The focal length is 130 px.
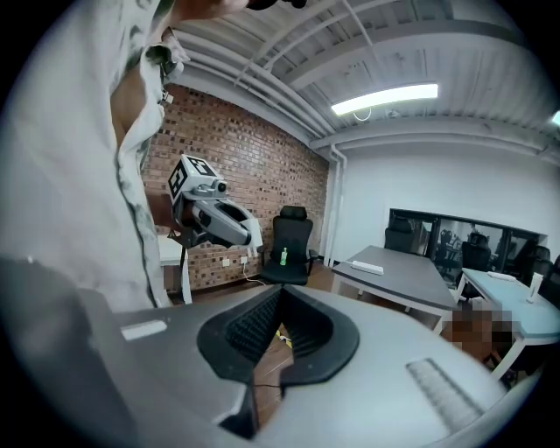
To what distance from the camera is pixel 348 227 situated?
7.788ft

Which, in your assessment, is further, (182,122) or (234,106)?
(234,106)

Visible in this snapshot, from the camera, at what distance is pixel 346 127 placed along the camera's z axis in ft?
6.769

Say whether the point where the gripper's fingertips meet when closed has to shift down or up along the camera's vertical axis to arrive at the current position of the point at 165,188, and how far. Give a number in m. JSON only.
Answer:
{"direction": "up", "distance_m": 0.353}

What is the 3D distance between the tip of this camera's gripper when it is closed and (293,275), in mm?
1260

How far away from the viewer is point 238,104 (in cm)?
124.1

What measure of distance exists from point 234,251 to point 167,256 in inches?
35.88

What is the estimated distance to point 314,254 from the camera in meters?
1.264

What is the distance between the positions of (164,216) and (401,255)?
1.812 meters

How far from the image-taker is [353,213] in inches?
91.47

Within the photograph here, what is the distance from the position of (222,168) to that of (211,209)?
1.368 meters

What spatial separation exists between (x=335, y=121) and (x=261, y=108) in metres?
1.385

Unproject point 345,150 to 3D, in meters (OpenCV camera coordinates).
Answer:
(1.304, -1.466, 2.419)

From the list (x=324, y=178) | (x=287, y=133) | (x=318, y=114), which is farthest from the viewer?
(x=324, y=178)

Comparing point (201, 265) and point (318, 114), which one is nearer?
point (201, 265)

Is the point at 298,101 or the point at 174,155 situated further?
the point at 298,101

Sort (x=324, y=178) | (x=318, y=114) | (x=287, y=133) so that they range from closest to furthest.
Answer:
(x=318, y=114)
(x=287, y=133)
(x=324, y=178)

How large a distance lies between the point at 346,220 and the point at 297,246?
140.0 cm

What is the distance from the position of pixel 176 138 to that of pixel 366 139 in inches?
98.70

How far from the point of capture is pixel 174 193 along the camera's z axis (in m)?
0.181

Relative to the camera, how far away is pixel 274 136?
168.2cm

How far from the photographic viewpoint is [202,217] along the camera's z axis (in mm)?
177

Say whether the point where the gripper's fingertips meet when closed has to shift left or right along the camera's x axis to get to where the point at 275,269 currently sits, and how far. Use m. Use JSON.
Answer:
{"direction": "left", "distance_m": 0.071}

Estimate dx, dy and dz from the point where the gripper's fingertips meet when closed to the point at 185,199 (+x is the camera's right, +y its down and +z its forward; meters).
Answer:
(-0.148, -0.088, 0.074)

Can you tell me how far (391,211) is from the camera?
1.858 meters

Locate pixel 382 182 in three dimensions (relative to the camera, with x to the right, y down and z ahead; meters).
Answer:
(1.752, -0.678, 1.941)

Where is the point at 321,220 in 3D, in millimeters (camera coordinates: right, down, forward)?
(847, -24, 2807)
